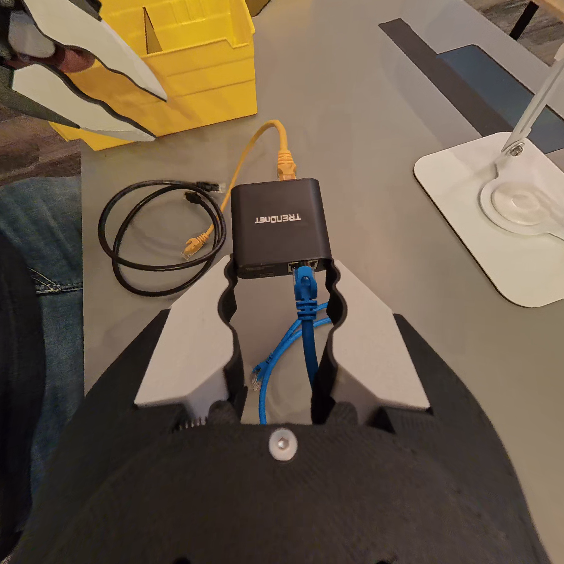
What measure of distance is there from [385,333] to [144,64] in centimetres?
27.3

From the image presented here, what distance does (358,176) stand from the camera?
327 millimetres

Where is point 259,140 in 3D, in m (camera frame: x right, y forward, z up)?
(-0.035, 0.365, 0.219)

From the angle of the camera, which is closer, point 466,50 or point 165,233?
point 165,233

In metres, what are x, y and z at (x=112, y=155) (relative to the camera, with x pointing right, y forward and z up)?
(-0.267, 0.372, 0.198)

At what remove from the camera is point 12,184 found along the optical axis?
0.356 m

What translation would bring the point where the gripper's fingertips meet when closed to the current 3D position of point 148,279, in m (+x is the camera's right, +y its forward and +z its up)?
(-0.165, 0.138, -0.012)

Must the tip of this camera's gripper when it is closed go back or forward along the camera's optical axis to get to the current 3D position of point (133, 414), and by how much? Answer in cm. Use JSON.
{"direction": "back", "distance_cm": 9.4}

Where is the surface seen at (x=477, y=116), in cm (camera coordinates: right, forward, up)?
(29.1, 35.3, 24.7)

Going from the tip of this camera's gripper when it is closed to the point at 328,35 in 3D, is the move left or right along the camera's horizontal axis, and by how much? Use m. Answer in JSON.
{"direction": "right", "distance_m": 0.089}

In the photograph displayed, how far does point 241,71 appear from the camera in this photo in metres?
0.320

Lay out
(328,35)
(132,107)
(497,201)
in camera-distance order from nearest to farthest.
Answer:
(497,201), (132,107), (328,35)

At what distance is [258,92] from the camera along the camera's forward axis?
406 millimetres

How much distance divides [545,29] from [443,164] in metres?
2.375

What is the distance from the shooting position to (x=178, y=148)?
0.369 m

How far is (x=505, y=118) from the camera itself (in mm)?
348

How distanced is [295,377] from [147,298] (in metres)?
0.195

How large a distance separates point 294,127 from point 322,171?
0.321ft

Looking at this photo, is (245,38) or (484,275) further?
(245,38)

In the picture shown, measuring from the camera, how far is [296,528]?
0.039m

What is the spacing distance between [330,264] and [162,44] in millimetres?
549

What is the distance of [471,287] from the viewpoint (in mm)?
262

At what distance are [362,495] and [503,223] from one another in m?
0.357

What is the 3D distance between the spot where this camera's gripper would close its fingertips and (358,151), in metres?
0.282

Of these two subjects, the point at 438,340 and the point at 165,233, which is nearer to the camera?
the point at 438,340

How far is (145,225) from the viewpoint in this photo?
0.320 metres

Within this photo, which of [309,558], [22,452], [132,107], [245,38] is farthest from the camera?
[245,38]
